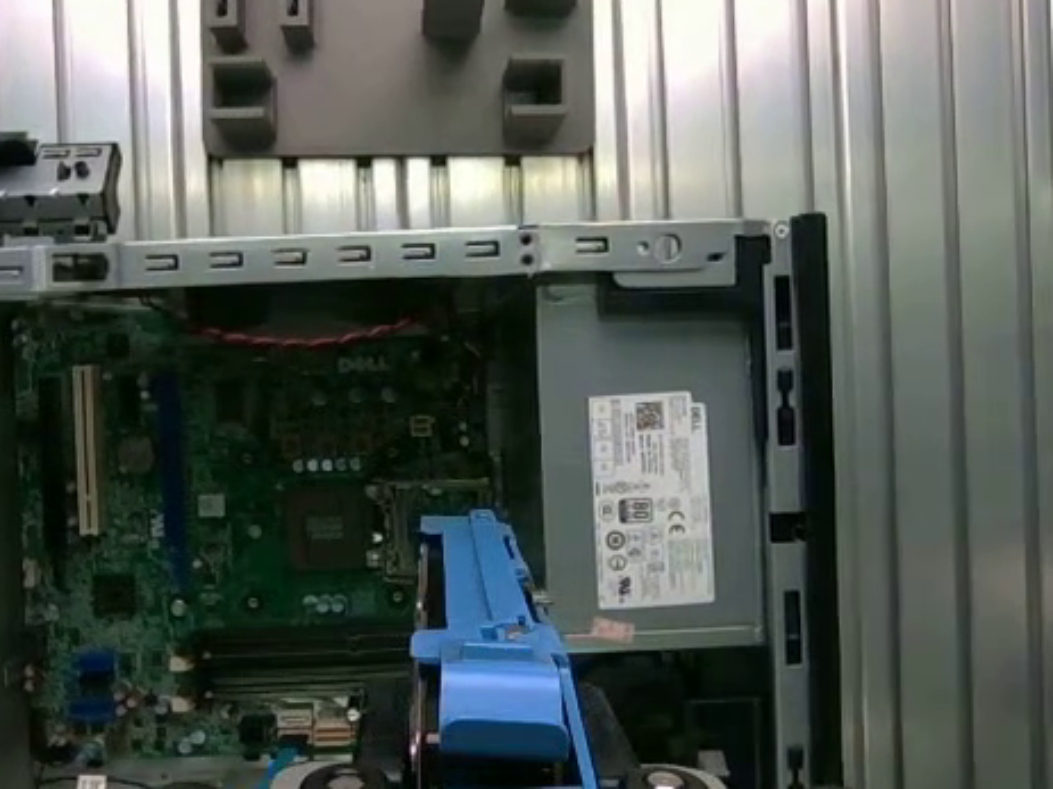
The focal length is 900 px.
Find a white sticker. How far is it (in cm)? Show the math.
Position in the image: (647, 439)
Endpoints: (646, 394), (656, 605)
Apparent size = sqrt((656 - 646)^2 + (605 - 394)^2) = 211 px
True size ≈ 7.7 cm
Distance = focal length * true size / apparent size = 900 * 7.7 / 211 = 32.8 cm
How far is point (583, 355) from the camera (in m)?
0.327
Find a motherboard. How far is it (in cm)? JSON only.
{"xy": [228, 487], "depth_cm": 46.6}
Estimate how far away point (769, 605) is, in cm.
32.4
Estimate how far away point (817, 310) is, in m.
0.316
